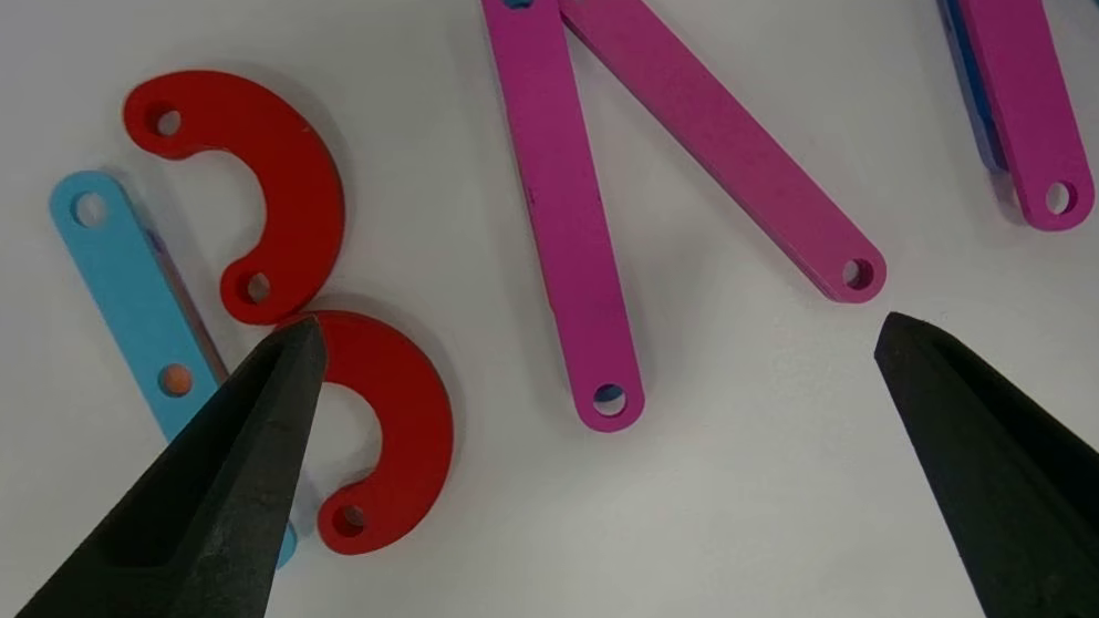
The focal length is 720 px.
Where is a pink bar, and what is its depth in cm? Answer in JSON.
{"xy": [526, 38], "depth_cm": 19.2}
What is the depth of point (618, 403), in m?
0.210
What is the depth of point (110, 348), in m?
0.205
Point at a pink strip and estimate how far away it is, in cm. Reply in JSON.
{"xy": [1047, 135], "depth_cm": 19.9}
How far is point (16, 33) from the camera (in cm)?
19.5
